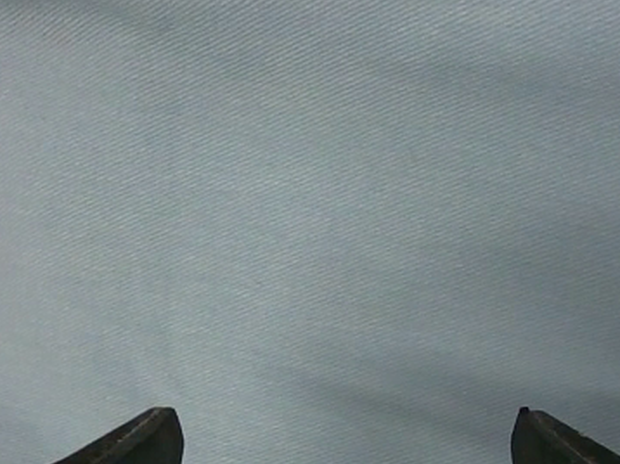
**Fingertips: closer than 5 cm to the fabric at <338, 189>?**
No

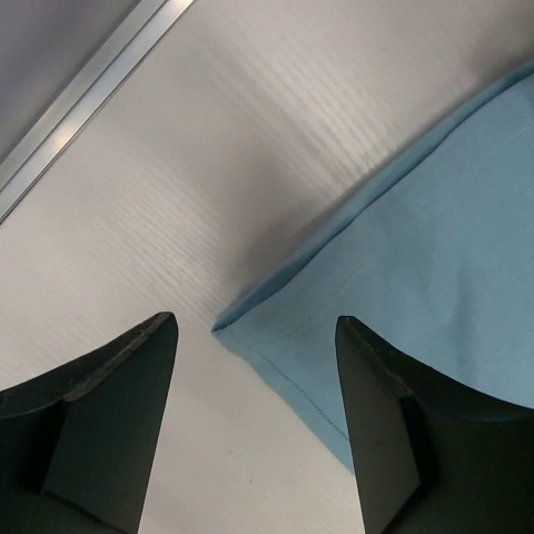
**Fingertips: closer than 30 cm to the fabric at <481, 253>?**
Yes

